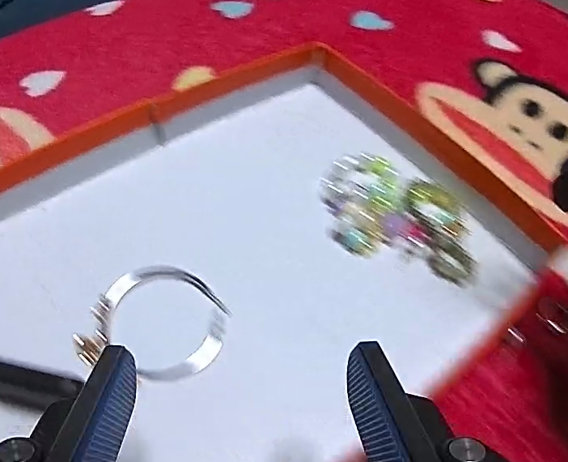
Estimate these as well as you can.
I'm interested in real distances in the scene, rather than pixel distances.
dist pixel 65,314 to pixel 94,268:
26 mm
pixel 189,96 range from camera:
260 mm
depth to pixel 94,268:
214 mm
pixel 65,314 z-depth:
199 mm
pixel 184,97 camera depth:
258 mm
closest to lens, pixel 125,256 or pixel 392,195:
pixel 125,256
